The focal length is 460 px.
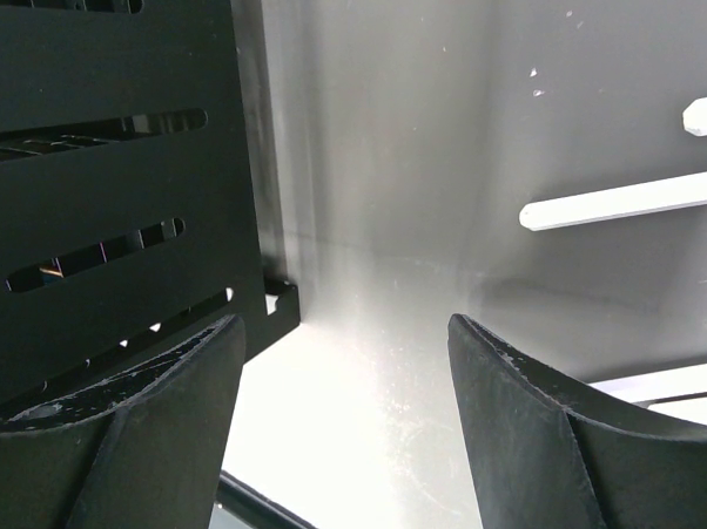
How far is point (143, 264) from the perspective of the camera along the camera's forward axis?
0.136 meters

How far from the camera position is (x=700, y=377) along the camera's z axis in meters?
0.120

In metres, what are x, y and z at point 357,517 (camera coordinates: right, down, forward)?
(0.002, 0.133, 0.241)

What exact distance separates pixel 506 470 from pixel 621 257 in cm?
6.7

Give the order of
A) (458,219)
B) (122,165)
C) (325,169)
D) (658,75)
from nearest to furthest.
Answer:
(658,75)
(122,165)
(458,219)
(325,169)

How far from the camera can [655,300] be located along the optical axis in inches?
4.78

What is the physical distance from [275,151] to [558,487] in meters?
0.148

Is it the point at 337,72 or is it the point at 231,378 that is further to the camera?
the point at 337,72

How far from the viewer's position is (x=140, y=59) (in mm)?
123

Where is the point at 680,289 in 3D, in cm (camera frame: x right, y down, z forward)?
(8.5, 0.6, 11.7)

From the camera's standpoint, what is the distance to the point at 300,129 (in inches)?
6.65

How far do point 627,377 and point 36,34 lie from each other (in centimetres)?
17.6

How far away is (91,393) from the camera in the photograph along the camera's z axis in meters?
0.083

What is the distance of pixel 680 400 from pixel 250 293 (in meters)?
0.142

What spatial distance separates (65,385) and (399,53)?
136 millimetres

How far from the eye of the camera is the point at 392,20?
13.5 cm

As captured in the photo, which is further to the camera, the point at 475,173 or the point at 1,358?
the point at 475,173

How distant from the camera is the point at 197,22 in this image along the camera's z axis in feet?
0.441

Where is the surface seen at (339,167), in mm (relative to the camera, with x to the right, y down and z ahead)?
(-5, -35, 165)

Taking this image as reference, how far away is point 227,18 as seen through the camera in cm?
14.3

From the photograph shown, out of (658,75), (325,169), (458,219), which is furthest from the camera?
(325,169)

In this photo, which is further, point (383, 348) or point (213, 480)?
point (383, 348)

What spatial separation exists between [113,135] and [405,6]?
9.1 cm
